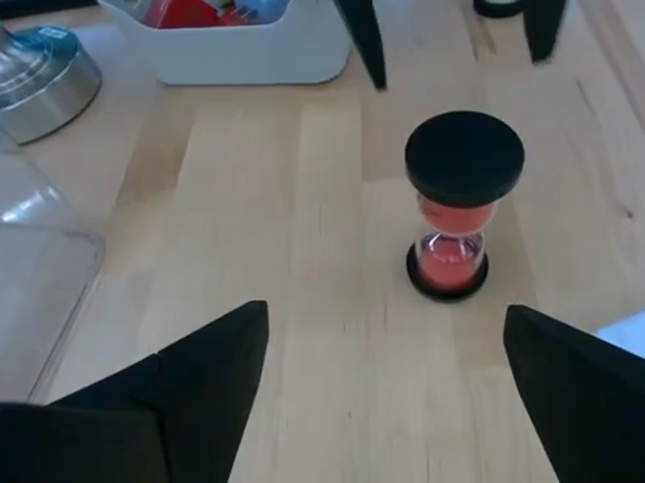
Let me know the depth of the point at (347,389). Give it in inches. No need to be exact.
9 inches

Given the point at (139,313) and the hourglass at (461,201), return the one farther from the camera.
the point at (139,313)

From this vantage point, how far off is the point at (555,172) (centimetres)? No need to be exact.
27 centimetres

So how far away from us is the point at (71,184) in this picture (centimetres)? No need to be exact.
36 centimetres

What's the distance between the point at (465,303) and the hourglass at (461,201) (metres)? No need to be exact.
0.10 metres

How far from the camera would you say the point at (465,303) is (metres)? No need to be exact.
0.24 metres

